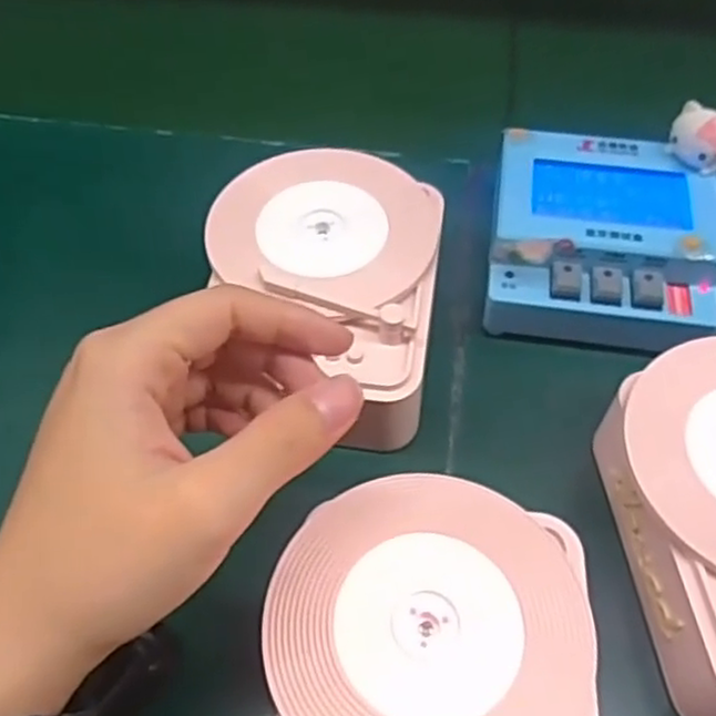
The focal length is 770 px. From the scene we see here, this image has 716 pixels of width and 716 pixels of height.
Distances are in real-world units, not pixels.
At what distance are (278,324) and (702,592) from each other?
163 mm

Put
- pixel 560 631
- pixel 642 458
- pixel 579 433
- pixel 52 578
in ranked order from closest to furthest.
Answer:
pixel 52 578 < pixel 560 631 < pixel 642 458 < pixel 579 433

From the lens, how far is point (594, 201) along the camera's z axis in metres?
0.36

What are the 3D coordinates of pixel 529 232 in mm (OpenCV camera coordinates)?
(76, -56, 342)

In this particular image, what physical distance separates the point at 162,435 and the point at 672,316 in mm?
235

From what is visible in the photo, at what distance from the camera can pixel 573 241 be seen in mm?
339

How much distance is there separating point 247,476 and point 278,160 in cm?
20.4

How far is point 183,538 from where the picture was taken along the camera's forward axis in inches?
7.45

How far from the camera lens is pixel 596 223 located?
0.35m

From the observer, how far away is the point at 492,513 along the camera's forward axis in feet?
0.86

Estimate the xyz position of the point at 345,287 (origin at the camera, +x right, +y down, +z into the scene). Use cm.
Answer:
(-0.5, -2.9, 31.8)

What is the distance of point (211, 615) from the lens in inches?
11.23

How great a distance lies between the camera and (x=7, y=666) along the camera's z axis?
18.9 cm

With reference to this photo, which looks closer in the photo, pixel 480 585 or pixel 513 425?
pixel 480 585

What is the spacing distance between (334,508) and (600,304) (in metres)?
0.16

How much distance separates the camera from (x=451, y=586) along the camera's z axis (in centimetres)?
25.0

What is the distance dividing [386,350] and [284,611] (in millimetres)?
112

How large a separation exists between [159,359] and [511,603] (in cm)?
13.5

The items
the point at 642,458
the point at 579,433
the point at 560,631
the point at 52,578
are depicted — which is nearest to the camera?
the point at 52,578

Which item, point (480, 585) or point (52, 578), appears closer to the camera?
point (52, 578)

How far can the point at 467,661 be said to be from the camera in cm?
23.9

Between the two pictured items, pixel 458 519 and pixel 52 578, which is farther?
pixel 458 519

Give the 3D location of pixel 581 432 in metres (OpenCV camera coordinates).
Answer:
(0.097, 0.032, 0.335)
